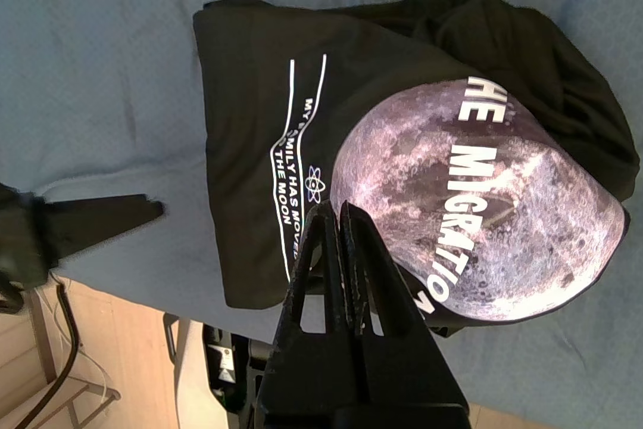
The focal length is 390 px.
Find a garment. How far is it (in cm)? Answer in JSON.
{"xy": [426, 111], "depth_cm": 18.9}
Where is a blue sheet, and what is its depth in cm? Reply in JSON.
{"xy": [82, 66], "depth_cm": 36.5}
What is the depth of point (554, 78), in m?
0.22
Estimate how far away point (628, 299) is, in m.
0.27
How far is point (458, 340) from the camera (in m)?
0.32
